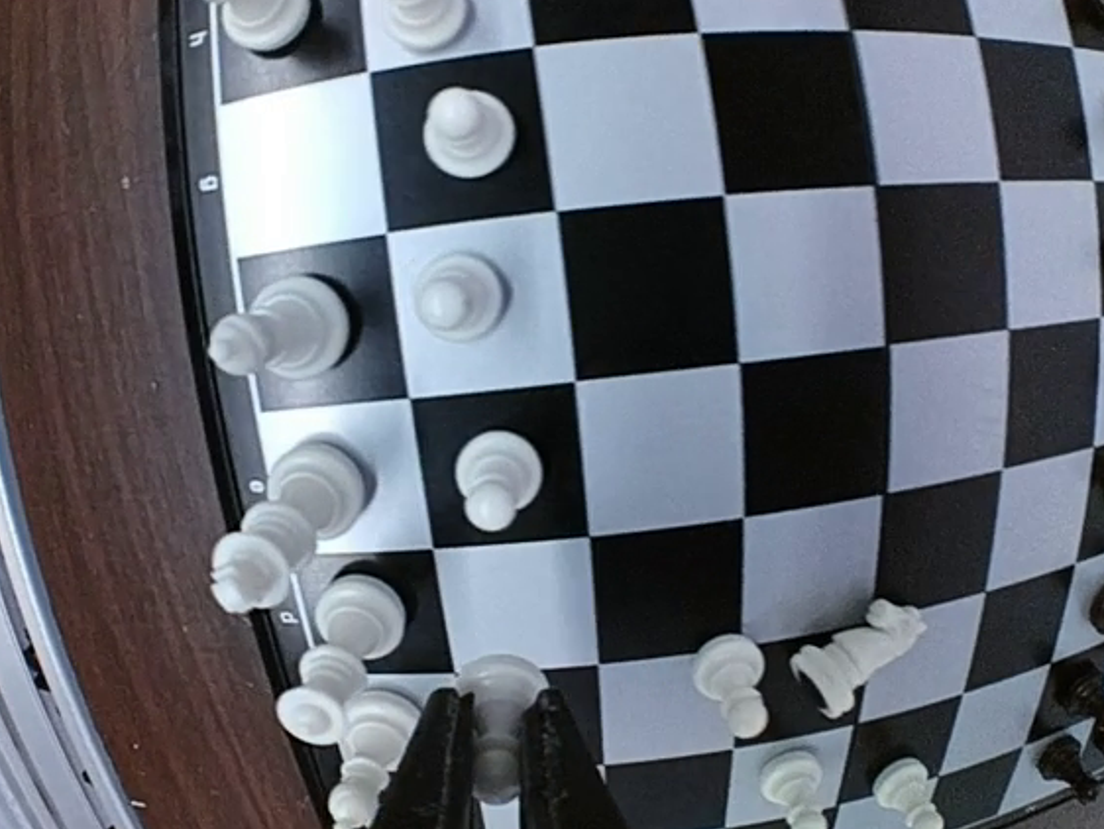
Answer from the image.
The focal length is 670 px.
how far apart the board near x=788, y=221 and the white pawn near x=470, y=128
a: 1cm b: 6cm c: 4cm d: 2cm
Answer: b
Need depth of the board near x=788, y=221 from the camera.
a: 5cm b: 11cm c: 3cm d: 7cm
Answer: b
How far from the camera would you say the white pawn near x=470, y=128 is?
a: 11cm b: 18cm
Answer: a
